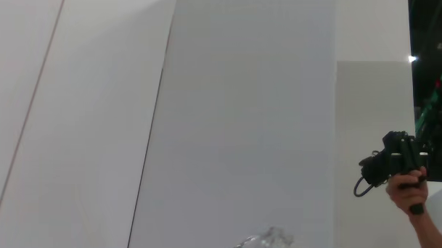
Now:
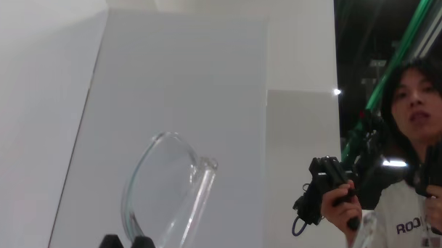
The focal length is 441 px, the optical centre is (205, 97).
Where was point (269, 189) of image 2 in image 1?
[339, 162]
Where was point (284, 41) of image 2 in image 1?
[352, 10]
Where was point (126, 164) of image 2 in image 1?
[200, 140]
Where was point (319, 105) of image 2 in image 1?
[391, 75]
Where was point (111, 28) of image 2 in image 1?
[180, 10]
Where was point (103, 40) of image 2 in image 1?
[173, 22]
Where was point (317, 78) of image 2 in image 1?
[388, 47]
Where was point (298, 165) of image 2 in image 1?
[369, 137]
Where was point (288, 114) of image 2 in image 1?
[357, 86]
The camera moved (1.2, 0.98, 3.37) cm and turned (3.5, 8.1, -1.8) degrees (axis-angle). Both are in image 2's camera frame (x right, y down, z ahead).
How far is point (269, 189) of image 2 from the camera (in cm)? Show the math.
Match in image 1: (339, 162)
Lens distortion: small
Corrected for the turn = (339, 162) rotated by (-3.5, -8.1, 1.8) degrees = (272, 190)
Disparity in x = 272 - 269 = 3 px, too small to triangulate
Depth by eye ~ 198.2 cm
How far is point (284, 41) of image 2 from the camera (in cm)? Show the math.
Match in image 1: (352, 10)
Lens distortion: small
Corrected for the turn = (352, 10) rotated by (-3.5, -8.1, 1.8) degrees = (286, 44)
Disparity in y = 44 - 41 = 3 px, too small to triangulate
Depth by eye ~ 235.0 cm
